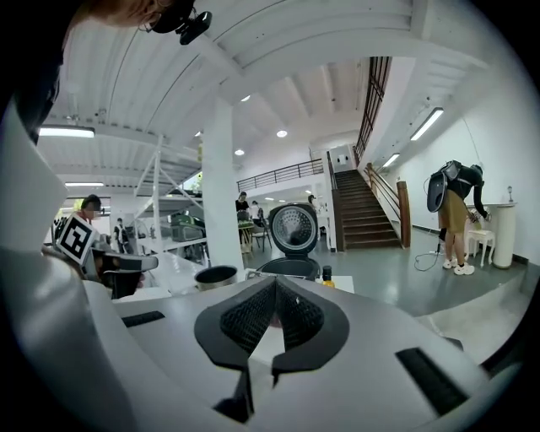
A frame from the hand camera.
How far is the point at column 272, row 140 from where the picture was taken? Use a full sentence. Along the camera's viewing axis, the point at column 272, row 140 is 6.35 m out.
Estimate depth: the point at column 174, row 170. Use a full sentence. The depth at the point at column 174, row 170 is 1.26 m.
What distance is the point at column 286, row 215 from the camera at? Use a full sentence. The point at column 286, row 215 appears at a camera distance of 0.66 m.
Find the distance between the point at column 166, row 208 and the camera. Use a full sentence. The picture puts the point at column 166, row 208 at a depth of 1.39 m.
